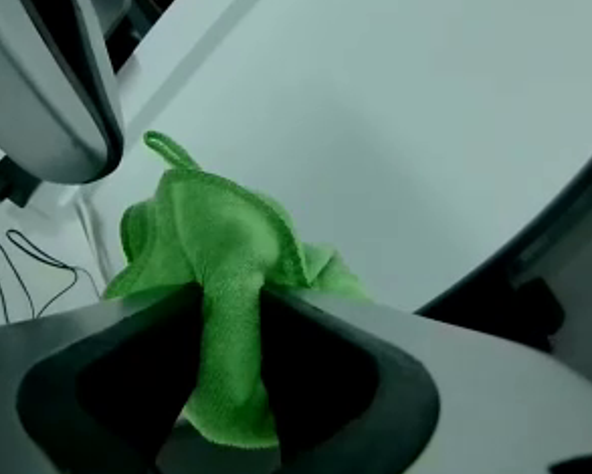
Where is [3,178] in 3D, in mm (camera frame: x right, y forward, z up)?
(-295, 224, 38)

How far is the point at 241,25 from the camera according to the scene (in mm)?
340

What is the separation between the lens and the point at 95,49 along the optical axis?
0.081 meters

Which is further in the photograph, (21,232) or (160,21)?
(160,21)

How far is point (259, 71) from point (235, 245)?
1.048 ft

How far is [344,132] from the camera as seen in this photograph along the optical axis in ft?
1.088

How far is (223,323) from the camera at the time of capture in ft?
0.338

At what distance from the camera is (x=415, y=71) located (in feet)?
0.974

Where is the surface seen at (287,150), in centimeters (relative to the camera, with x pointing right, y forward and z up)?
(-0.8, 35.4, 10.1)

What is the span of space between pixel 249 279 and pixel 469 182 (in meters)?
0.284

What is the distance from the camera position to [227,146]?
376mm

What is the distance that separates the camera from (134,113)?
14.88 inches

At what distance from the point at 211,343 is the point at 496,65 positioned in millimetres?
361

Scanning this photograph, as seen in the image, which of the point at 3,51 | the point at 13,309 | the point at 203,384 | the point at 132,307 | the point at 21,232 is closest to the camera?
the point at 3,51

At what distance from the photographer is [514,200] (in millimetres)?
294

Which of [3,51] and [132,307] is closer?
[3,51]

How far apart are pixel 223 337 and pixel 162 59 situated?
16.03 inches

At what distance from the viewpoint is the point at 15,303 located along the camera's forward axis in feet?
0.770

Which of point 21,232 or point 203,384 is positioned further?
point 21,232

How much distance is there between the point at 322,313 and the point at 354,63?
12.44 inches

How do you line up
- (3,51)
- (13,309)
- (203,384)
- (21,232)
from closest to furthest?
(3,51)
(203,384)
(13,309)
(21,232)

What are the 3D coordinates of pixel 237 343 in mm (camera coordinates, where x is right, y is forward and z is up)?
(-18, 102, -36)

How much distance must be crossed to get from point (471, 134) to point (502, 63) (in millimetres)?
85
